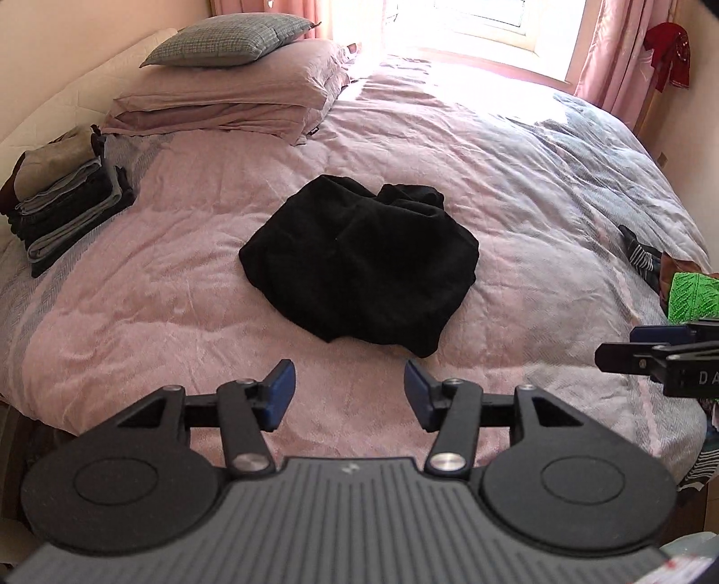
How far apart are the point at [333, 338] and the point at [333, 10] in real space, point to point, in meters? Answer: 1.758 m
Can you estimate how far the point at [164, 442] is from the point at [447, 15], in meters? Answer: 2.665 m
If you stretched a string from the point at [385, 82] straight to the point at [528, 319], how long would it be, in meters? Answer: 0.865 m
